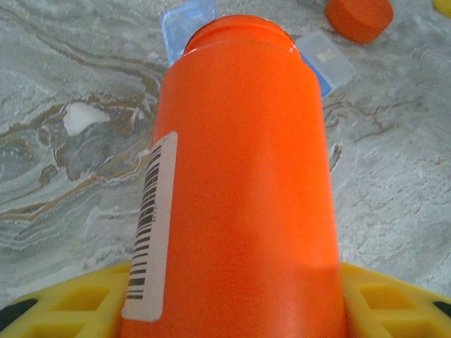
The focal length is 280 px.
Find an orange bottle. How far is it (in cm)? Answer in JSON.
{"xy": [239, 177], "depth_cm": 5.8}
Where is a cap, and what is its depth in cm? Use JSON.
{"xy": [359, 17], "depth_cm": 20.6}
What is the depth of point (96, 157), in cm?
13.8
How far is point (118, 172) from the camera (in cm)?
13.8
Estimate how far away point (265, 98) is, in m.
0.07
